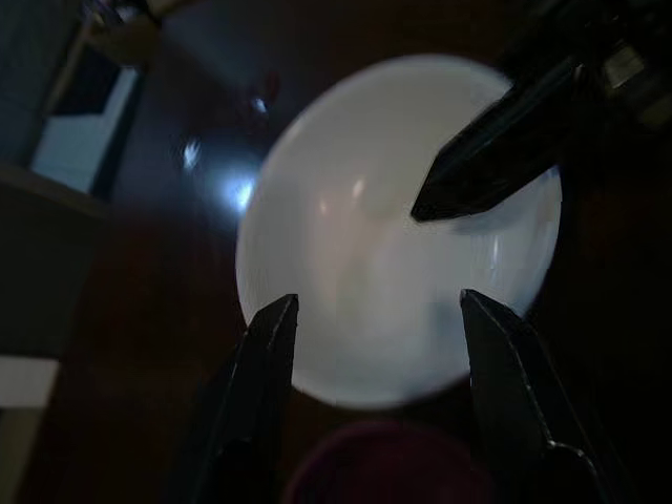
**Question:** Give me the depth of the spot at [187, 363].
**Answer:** About 0.290 m.

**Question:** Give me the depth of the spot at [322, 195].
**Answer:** About 0.224 m.

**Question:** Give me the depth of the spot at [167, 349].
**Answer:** About 0.305 m.

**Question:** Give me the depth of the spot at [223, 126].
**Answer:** About 0.358 m.

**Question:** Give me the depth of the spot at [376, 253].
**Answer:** About 0.212 m.

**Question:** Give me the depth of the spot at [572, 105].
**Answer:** About 0.114 m.

